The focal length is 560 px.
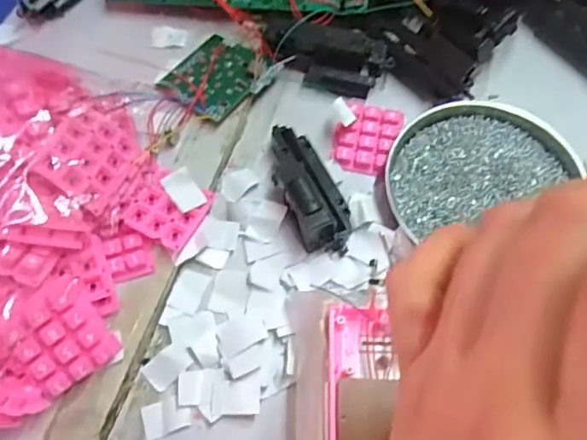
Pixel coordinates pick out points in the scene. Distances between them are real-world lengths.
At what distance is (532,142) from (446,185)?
0.073 metres

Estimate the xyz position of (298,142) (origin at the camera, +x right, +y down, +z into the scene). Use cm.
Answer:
(0.3, -5.5, 39.9)

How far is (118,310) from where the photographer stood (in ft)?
1.176

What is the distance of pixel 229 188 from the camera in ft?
1.331

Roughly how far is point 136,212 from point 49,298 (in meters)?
0.083

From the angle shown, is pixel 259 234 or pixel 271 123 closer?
pixel 259 234

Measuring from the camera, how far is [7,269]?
0.308m

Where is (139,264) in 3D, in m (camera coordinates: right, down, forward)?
(-0.101, 0.029, 0.364)

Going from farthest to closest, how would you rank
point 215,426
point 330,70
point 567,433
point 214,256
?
point 330,70
point 214,256
point 215,426
point 567,433

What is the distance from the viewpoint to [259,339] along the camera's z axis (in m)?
0.353

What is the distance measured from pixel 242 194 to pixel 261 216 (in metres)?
0.026

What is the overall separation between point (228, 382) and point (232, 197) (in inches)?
5.15

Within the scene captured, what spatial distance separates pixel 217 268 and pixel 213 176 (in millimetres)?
70

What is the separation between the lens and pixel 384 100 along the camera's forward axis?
0.445 meters

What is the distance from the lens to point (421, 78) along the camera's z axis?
17.41 inches

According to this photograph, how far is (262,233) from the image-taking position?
38.6 centimetres

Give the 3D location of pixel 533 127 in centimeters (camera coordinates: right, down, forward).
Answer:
(17.6, -6.8, 40.9)

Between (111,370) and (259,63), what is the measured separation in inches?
9.82

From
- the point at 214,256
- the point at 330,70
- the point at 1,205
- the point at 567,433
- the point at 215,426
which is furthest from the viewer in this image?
the point at 330,70

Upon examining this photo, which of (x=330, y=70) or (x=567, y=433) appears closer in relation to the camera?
(x=567, y=433)

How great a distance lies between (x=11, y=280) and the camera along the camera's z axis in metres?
0.314

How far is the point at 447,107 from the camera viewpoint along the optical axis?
0.417 metres
